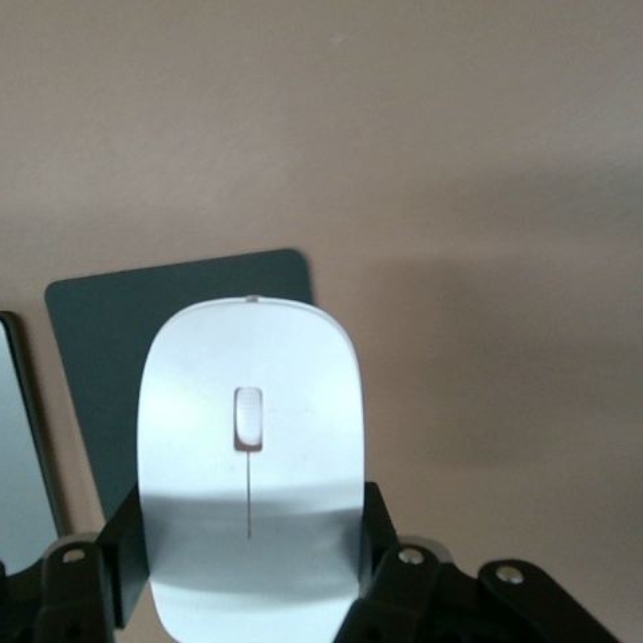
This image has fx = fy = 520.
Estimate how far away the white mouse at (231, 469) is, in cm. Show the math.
Real size ≈ 5.9 cm
Endpoints: (138, 469), (363, 469)
Size in pixels = 363 - 138 = 225 px
Distance = focal length * real size / size in pixels = 520 * 5.9 / 225 = 13.6 cm
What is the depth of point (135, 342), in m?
0.305
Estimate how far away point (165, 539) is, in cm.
13.9
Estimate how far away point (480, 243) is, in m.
0.257
